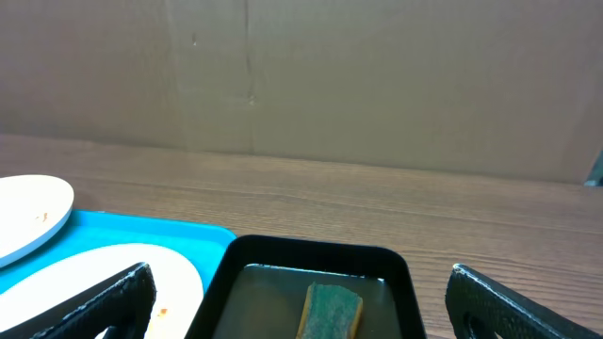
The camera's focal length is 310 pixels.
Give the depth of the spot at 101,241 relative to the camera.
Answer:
15.0 in
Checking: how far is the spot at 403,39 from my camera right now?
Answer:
20.4 in
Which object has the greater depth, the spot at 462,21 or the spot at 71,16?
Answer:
the spot at 71,16
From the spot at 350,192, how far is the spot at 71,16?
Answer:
24.5 in
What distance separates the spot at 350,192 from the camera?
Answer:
20.5 in
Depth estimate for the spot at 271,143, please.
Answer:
25.2 in
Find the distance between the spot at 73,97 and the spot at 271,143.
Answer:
17.6 in
